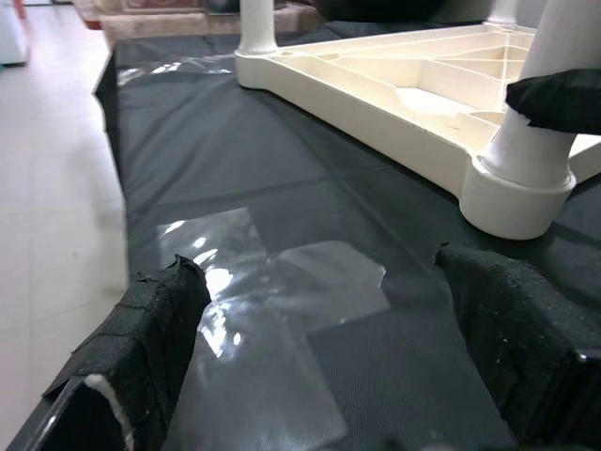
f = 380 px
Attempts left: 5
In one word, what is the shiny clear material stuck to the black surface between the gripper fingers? Tape
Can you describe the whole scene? Two black, tape-wrapped gripper fingers reach over a black sheet with shiny strips of clear tape on it. A cream plastic frame with white round posts stands on the sheet. A pale tiled floor runs along the left side.
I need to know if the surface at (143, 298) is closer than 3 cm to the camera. nope
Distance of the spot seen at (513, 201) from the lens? From the viewpoint of this photo, the spot seen at (513, 201) is 21.3 cm away.
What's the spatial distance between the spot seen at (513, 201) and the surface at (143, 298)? Going straight from the spot seen at (513, 201) to the surface at (143, 298) covers 20.3 cm.
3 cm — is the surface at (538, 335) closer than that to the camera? nope
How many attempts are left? There are 5 attempts left.
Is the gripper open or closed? The gripper is open, with a wide gap between its two fingers.
